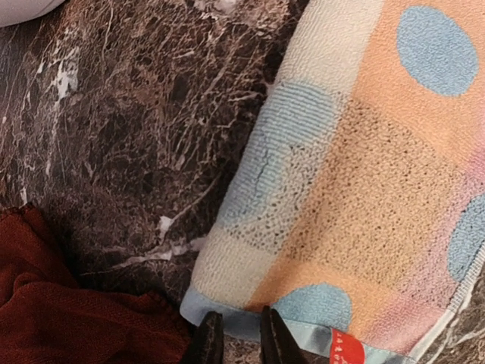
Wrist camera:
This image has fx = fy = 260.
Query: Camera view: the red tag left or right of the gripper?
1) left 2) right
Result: 2
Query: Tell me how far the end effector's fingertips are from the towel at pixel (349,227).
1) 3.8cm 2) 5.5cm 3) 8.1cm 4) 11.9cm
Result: 2
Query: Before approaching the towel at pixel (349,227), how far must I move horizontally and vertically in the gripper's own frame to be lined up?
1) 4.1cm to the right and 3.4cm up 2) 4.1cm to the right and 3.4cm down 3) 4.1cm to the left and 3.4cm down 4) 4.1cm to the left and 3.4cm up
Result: 1
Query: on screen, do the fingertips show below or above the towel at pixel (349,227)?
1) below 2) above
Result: 1
